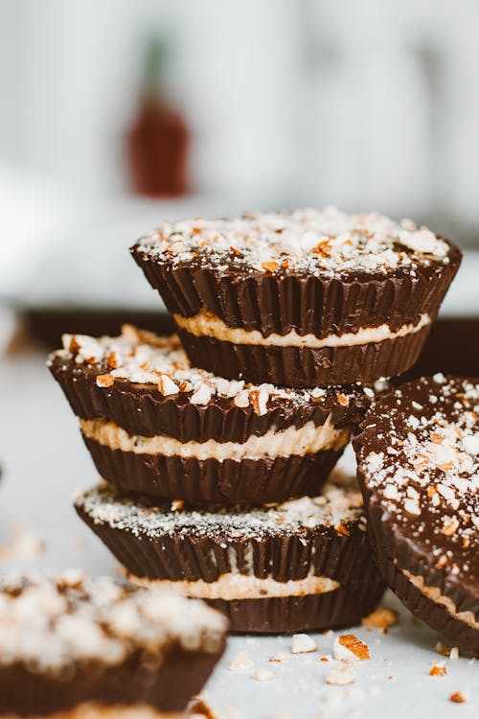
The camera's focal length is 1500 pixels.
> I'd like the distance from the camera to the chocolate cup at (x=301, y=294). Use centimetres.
31.1 centimeters
